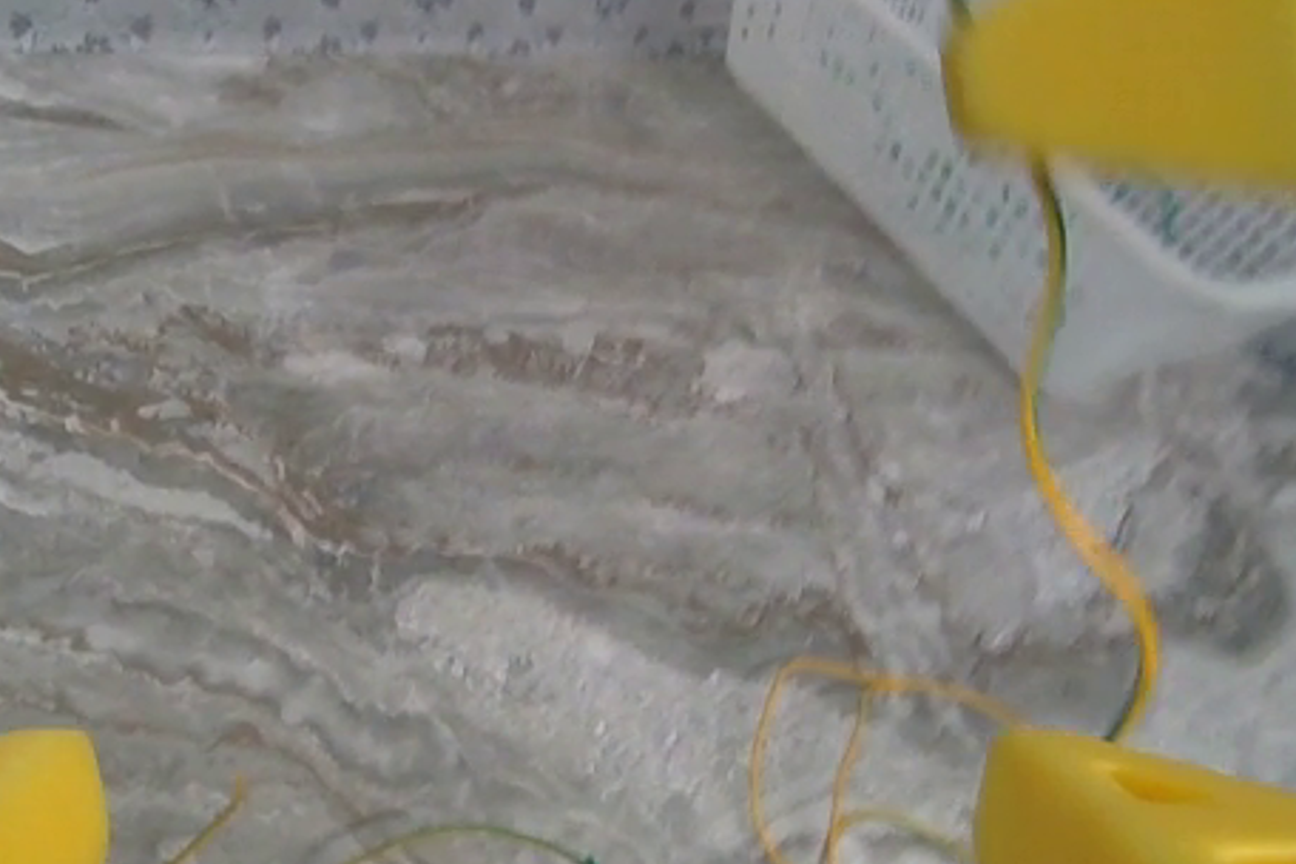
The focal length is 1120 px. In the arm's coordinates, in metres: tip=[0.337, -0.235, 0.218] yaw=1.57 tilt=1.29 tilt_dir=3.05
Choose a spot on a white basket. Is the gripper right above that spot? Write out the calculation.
White basket: pixel (1180, 274)
Going straight down, the gripper lands: below the image
Gap right in the image ≈ 0.287 m
Gap up in the image ≈ 0.297 m
Image right, in the arm's axes = (cos(yaw), sin(yaw)) = (cos(1.57), sin(1.57)) = (0.001, 1.000)
Image up, in the arm's axes = (-sin(yaw), cos(yaw)) = (-1.000, 0.001)
Move = gap right × image right + gap up × image up = 0.287 × (0.001, 1.000) + 0.297 × (-1.000, 0.001) = (-0.297, 0.287) m
Goal = tip + move = (0.337, -0.235) + (-0.297, 0.287) = (0.040, 0.052) m
Distance to move = √((-0.297)² + 0.287²) = 0.413 m
Lined up (within 0.02 m)? 0.413 ≥ 0.02, so no
